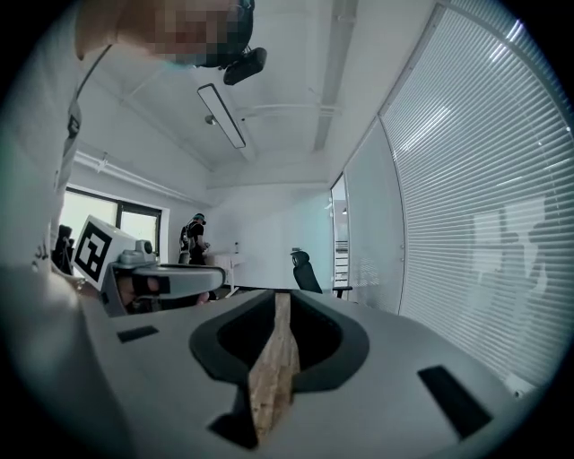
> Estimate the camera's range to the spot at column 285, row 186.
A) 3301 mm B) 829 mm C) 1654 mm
A
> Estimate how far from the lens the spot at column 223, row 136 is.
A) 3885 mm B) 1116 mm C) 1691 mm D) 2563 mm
D
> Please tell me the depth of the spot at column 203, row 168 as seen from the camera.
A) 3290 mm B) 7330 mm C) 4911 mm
A
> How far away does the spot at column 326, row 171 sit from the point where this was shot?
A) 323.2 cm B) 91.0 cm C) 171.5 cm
A
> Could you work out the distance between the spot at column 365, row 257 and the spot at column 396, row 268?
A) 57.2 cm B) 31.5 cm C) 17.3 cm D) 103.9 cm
A
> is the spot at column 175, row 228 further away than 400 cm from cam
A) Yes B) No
B
